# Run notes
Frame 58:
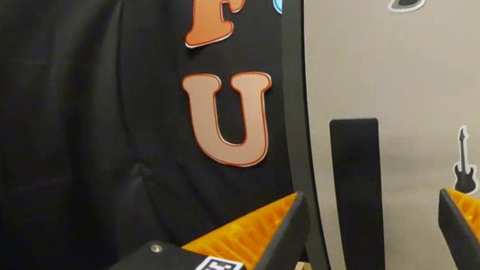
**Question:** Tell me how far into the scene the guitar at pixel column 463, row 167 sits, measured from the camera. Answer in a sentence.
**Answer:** Relative to the camera, the guitar at pixel column 463, row 167 sits at a depth of 161 mm.

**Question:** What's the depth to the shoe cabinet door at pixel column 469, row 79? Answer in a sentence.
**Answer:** Relative to the camera, the shoe cabinet door at pixel column 469, row 79 sits at a depth of 146 mm.

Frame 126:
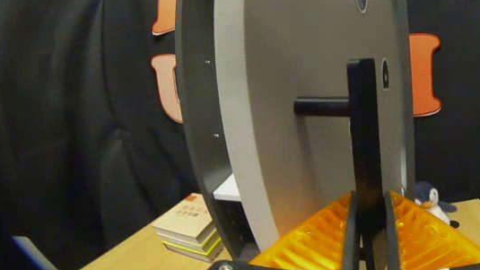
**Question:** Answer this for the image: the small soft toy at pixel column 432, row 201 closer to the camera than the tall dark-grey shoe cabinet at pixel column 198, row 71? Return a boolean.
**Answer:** False

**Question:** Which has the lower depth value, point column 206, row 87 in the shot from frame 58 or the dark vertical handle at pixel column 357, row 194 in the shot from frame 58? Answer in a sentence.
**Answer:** Of the dark vertical handle at pixel column 357, row 194 in the shot from frame 58 and point column 206, row 87 in the shot from frame 58, the one nearer the lens is the dark vertical handle at pixel column 357, row 194 in the shot from frame 58.

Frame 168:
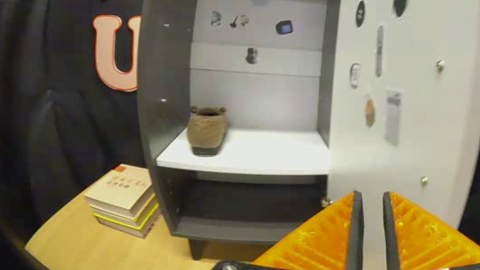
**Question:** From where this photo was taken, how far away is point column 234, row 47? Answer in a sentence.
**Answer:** The z-distance from the camera to point column 234, row 47 is 708 mm.

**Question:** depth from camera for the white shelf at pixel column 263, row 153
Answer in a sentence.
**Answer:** The depth of the white shelf at pixel column 263, row 153 is 578 mm.

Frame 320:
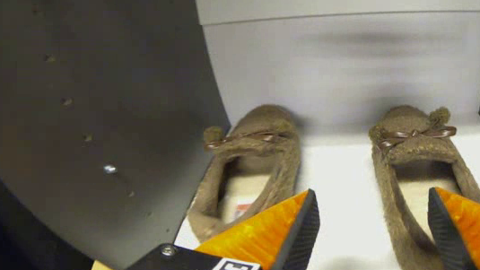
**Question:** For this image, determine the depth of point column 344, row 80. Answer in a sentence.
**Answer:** The distance from the camera to point column 344, row 80 is 307 mm.

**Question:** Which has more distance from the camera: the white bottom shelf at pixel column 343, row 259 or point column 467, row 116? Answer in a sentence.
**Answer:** Given point column 467, row 116 and the white bottom shelf at pixel column 343, row 259, the farther one from the lens is point column 467, row 116.

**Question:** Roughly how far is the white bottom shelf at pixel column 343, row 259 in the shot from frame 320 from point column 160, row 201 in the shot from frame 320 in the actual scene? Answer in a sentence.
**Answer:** The distance separating the white bottom shelf at pixel column 343, row 259 in the shot from frame 320 and point column 160, row 201 in the shot from frame 320 is roughly 160 mm.

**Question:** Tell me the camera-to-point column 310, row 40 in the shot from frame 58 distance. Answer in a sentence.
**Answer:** Seen from the camera, point column 310, row 40 in the shot from frame 58 lies at a depth of 189 mm.

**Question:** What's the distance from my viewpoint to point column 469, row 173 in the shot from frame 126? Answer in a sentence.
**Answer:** Point column 469, row 173 in the shot from frame 126 sits 780 mm from the camera.

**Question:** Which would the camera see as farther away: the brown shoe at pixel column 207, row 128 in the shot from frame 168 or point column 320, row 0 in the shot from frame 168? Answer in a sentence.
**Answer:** Looking at the brown shoe at pixel column 207, row 128 in the shot from frame 168 and point column 320, row 0 in the shot from frame 168, the one further back is point column 320, row 0 in the shot from frame 168.

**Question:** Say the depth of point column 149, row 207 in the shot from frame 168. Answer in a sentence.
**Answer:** The range from the camera to point column 149, row 207 in the shot from frame 168 is 786 mm.

